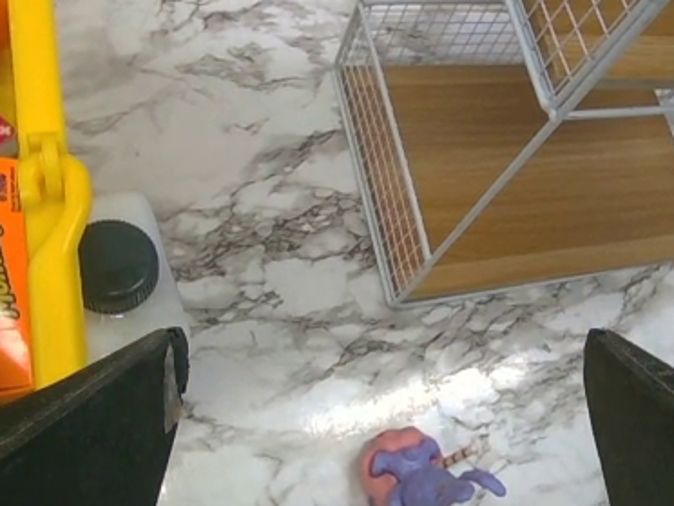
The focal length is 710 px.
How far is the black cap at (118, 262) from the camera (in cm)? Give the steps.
Physical span: about 3.6 cm
Endpoints: (114, 221), (124, 312)
Span in the image = sqrt((124 - 114)^2 + (312 - 221)^2) = 92 px
Depth = focal length * physical span / span in the image = 710 * 3.6 / 92 = 27.8 cm
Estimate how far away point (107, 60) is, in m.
0.499
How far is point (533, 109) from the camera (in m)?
0.589
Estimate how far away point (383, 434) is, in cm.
44.9
